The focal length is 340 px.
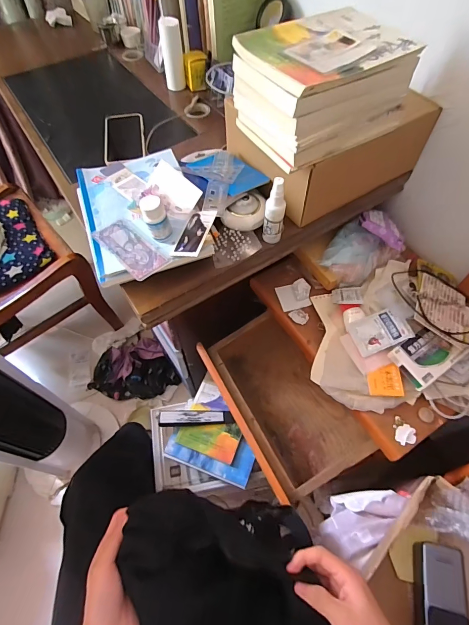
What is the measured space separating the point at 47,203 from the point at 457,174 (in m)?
1.74

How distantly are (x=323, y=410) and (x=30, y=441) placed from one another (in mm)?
709

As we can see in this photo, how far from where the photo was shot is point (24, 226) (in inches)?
42.71

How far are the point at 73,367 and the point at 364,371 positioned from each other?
3.513ft

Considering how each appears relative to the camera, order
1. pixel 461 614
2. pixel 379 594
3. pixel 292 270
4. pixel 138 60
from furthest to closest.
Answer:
pixel 138 60, pixel 292 270, pixel 379 594, pixel 461 614

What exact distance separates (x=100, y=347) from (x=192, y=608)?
1090 millimetres

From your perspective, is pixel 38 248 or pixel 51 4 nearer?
pixel 38 248

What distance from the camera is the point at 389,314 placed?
0.62m

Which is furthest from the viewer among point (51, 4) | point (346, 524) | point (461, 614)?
point (51, 4)

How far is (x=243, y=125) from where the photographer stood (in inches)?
21.36

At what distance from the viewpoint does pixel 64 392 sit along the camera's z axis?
4.142 feet

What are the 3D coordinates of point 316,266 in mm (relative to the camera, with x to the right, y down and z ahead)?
(167, -93, 701)

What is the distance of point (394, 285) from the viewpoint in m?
0.64

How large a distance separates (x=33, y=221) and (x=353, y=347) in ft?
3.47

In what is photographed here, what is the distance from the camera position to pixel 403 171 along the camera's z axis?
2.234 feet

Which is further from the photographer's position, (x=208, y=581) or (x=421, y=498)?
(x=421, y=498)

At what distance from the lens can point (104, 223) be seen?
22.19 inches

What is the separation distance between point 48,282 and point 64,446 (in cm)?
50.9

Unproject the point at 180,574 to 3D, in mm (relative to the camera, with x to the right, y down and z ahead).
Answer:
(-59, 290, 379)

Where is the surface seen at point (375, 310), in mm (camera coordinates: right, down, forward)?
(262, -4, 639)

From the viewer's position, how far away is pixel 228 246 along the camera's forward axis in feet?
1.90

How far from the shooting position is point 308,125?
17.12 inches
